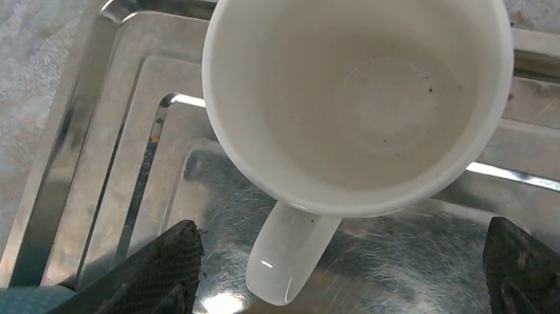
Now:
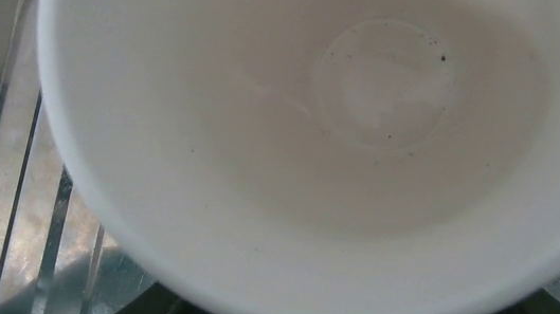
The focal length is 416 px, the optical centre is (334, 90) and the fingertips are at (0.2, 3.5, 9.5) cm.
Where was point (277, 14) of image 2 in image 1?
[317, 49]
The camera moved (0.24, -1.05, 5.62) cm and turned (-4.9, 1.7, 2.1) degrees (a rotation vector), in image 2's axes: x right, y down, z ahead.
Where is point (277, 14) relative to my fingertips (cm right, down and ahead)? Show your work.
Match in image 1: (317, 49)
Lens distortion: small
Without the rotation = (317, 49) rotated by (4.9, -1.7, -2.1) degrees = (302, 13)
Shift in x = 302 - 277 = 25 px
Pixels from centre = 302 - 334 = -32 px
Depth = (focal length · move right - pixels from centre · move ahead) / shift = (416 · 0.24 - (-32) · 5.62) / 25 = (99.84 - (-179.84)) / 25 = 279.68 / 25 = 11.2 cm
Right of the camera = (x - centre x) · depth / focal length = (277 - 334) · 11.2 / 416 = -1.5 cm
Down from the camera = (y - centre y) · depth / focal length = (14 - 90) · 11.2 / 416 = -2.0 cm
Offset = (right, down, depth) - fingertips = (-1.5, -2.0, 11.2) - (0.2, 3.5, 9.5) = (-1.7, -5.5, 1.7) cm
Between the fingers? no
